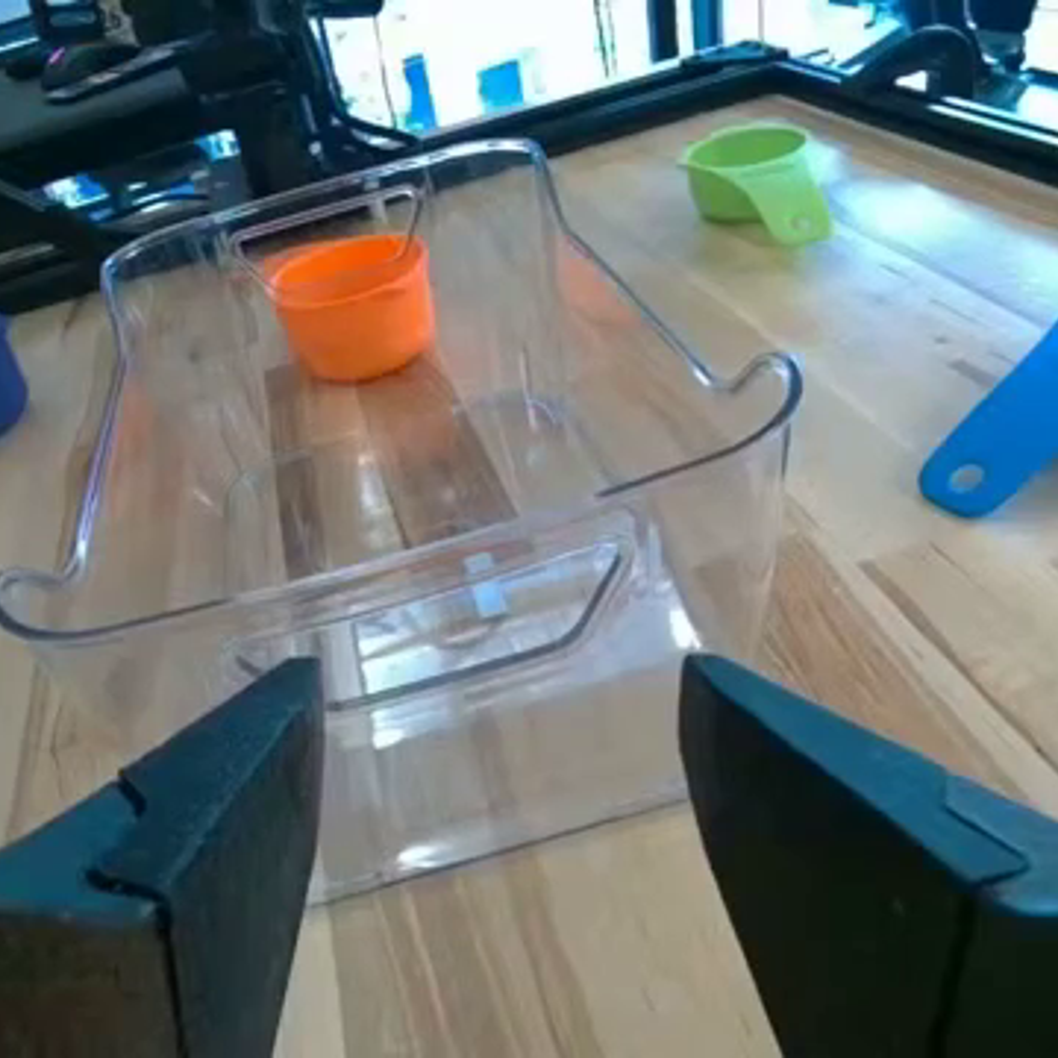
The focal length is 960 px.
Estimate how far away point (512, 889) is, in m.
0.23
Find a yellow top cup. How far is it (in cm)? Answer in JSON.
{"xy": [747, 171], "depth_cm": 48.7}
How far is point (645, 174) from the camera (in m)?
0.62
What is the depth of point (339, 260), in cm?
48.3
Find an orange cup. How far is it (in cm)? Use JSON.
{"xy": [351, 283], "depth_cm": 47.8}
